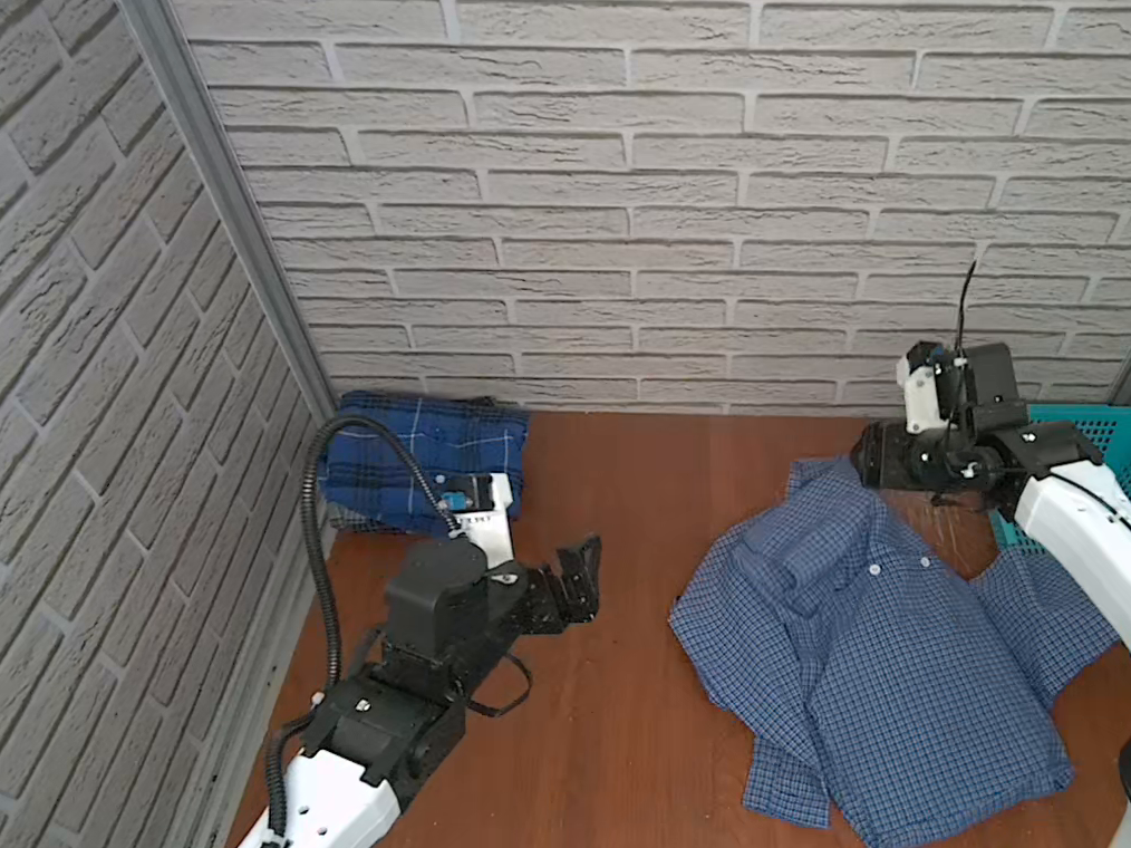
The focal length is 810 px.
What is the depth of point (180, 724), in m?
0.902
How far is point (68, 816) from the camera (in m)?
0.740
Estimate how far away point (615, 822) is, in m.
0.860
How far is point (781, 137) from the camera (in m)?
0.948
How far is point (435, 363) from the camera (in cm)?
119.7
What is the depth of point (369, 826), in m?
0.503
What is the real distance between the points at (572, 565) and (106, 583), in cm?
47.1
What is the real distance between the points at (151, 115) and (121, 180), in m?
0.104
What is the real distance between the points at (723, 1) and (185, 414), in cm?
72.7
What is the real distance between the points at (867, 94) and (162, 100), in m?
0.762
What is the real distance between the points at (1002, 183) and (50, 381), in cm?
102.7
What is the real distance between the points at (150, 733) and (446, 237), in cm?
66.6
